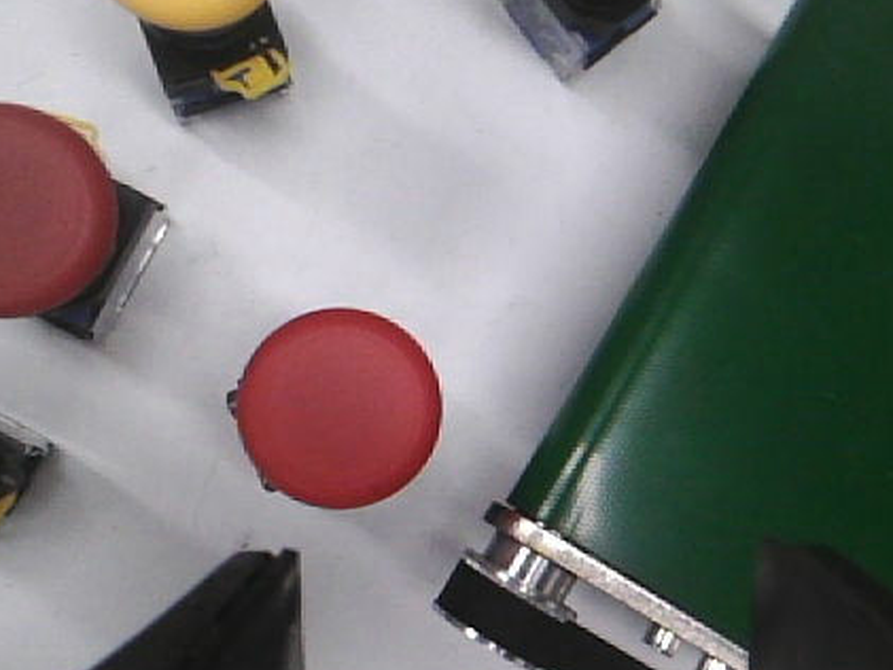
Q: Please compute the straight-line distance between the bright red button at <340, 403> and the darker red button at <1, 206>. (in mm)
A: 68 millimetres
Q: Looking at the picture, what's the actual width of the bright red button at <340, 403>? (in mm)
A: 38 millimetres
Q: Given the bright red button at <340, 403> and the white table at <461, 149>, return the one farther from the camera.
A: The white table
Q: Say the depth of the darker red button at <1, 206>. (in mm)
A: 185 millimetres
